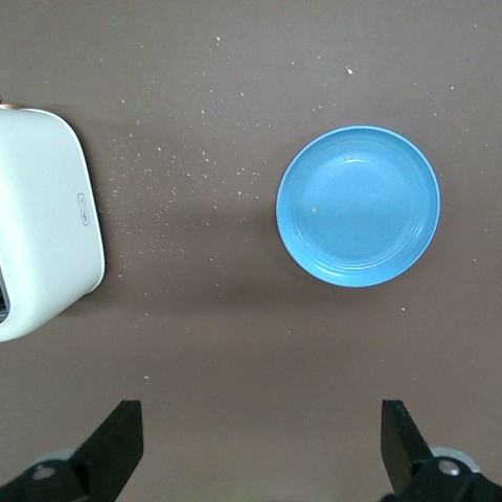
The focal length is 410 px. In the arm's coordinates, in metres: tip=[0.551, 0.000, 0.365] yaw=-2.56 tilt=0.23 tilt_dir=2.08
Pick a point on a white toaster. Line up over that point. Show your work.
White toaster: at (26, 240)
Spot straight below the gripper: (284, 216)
Gap right in the image ~ -0.238 m
Gap up in the image ~ 0.012 m (measured in the arm's xy plane; from this camera angle, the point appears below the landing spot)
Image right, in the arm's axes = (cos(yaw), sin(yaw)) = (cos(-2.56), sin(-2.56)) = (-0.836, -0.549)
Image up, in the arm's axes = (-sin(yaw), cos(yaw)) = (0.549, -0.836)
Move = gap right * image right + gap up * image up = -0.238 * (-0.836, -0.549) + 0.012 * (0.549, -0.836) = (0.206, 0.121) m
Target = tip + move = (0.551, 0.000) + (0.206, 0.121) = (0.757, 0.121) m
Distance to move = sqrt(0.206**2 + 0.121**2) = 0.239 m
Lined up before moving (within 0.02 m)? 0.239 >= 0.02, so no
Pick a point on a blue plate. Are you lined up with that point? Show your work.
Blue plate: at (359, 203)
Spot straight below the gripper: (284, 216)
Gap right in the image ~ 0.092 m
Gap up in the image ~ 0.013 m
Image right, in the arm's axes = (cos(yaw), sin(yaw)) = (cos(-2.56), sin(-2.56)) = (-0.836, -0.549)
Image up, in the arm's axes = (-sin(yaw), cos(yaw)) = (0.549, -0.836)
Move = gap right * image right + gap up * image up = 0.092 * (-0.836, -0.549) + 0.013 * (0.549, -0.836) = (-0.070, -0.061) m
Target = tip + move = (0.551, 0.000) + (-0.070, -0.061) = (0.481, -0.061) m
Distance to move = sqrt((-0.070)**2 + (-0.061)**2) = 0.093 m
Lined up (within 0.02 m)? 0.093 >= 0.02, so no
